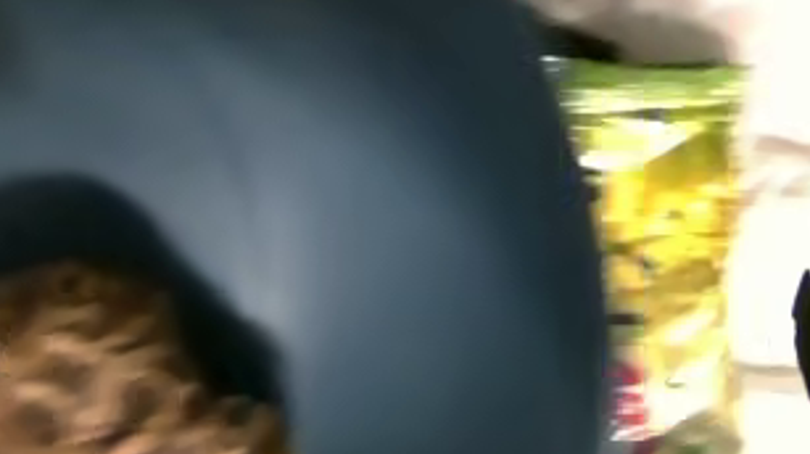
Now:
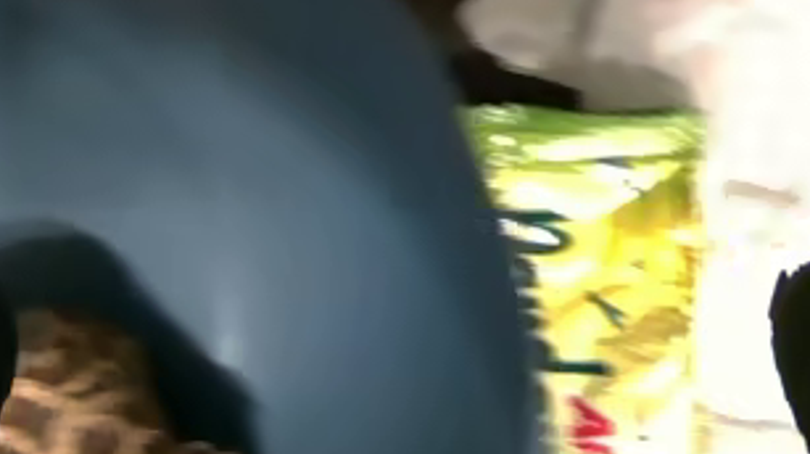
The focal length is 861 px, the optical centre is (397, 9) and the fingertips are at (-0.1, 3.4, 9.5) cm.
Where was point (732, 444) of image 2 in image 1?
[760, 392]
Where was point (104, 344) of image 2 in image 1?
[136, 298]
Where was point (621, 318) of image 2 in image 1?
[653, 268]
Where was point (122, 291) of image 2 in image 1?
[149, 242]
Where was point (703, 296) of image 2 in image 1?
[735, 248]
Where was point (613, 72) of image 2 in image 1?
[652, 26]
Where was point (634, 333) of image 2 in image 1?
[666, 284]
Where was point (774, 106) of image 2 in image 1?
out of view
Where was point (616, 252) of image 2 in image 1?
[649, 203]
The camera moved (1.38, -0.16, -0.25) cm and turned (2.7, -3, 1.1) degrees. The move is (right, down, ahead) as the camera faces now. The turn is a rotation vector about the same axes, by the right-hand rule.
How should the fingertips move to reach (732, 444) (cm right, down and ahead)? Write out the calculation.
Match in image 1: (760, 392)
Lens distortion: small
Corrected for the turn = (760, 392) rotated by (-2.7, 3, -1.1) degrees = (832, 444)
Parallax in x = 832 - 732 = 100 px
Pixels from centre = 832 - 397 = 435 px
Depth = (focal length * move right - pixels from centre * move ahead) / parallax = (861 * 1.38 - 435 * (-0.25)) / 100 = (1188.18 - (-108.75)) / 100 = 1296.93 / 100 = 13.0 cm
Right of the camera = (x - centre x) * depth / focal length = (732 - 397) * 13.0 / 861 = 5.1 cm
Down from the camera = (y - centre y) * depth / focal length = (444 - 9) * 13.0 / 861 = 6.6 cm
From the fingertips = (right, down, depth) - fingertips = (5.1, 6.6, 13.0) - (-0.1, 3.4, 9.5) = (5.2, 3.2, 3.5) cm
Between the fingers? no
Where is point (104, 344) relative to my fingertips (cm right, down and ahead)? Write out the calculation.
Match in image 1: (136, 298)
Lens distortion: small
Corrected for the turn = (136, 298) rotated by (-2.7, 3, -1.1) degrees = (186, 344)
Parallax in x = 186 - 104 = 82 px
Pixels from centre = 186 - 397 = -211 px
Depth = (focal length * move right - pixels from centre * move ahead) / parallax = (861 * 1.38 - (-211) * (-0.25)) / 82 = (1188.18 - 52.75) / 82 = 1135.43 / 82 = 13.8 cm
Right of the camera = (x - centre x) * depth / focal length = (104 - 397) * 13.8 / 861 = -4.7 cm
Down from the camera = (y - centre y) * depth / focal length = (344 - 9) * 13.8 / 861 = 5.4 cm
From the fingertips = (right, down, depth) - fingertips = (-4.7, 5.4, 13.8) - (-0.1, 3.4, 9.5) = (-4.6, 2.0, 4.3) cm
Between the fingers? no
